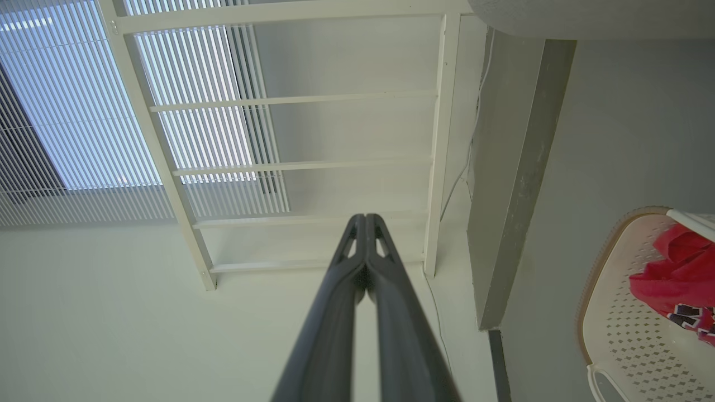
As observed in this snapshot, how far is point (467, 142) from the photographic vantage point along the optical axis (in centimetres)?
101.5

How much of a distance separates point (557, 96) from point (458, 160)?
0.45m

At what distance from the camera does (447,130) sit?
30.99 inches

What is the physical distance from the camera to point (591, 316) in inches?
16.53

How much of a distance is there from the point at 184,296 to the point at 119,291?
0.951ft

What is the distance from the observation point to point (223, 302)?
1072 mm

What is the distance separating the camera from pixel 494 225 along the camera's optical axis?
85.1 cm

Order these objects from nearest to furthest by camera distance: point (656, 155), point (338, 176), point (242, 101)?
point (656, 155) < point (242, 101) < point (338, 176)

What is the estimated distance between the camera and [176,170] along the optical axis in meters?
0.87

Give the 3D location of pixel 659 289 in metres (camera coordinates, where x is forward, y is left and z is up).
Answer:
(0.327, -0.387, -0.114)

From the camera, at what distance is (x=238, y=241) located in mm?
1104

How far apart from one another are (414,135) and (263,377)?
104.5cm

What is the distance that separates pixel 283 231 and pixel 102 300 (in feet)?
2.66

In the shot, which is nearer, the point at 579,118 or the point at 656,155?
the point at 656,155

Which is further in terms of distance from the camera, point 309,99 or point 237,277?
point 237,277

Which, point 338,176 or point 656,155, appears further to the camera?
point 338,176

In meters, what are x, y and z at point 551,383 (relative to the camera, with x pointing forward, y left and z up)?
(0.710, -0.524, -0.494)

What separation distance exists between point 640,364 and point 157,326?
1.41m

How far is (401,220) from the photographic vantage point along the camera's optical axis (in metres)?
1.10

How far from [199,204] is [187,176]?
136 mm

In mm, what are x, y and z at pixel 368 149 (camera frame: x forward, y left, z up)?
(1066, -48, 198)

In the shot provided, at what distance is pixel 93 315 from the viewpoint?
1.07 meters

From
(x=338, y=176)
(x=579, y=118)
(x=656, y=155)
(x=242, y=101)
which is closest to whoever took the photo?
(x=656, y=155)
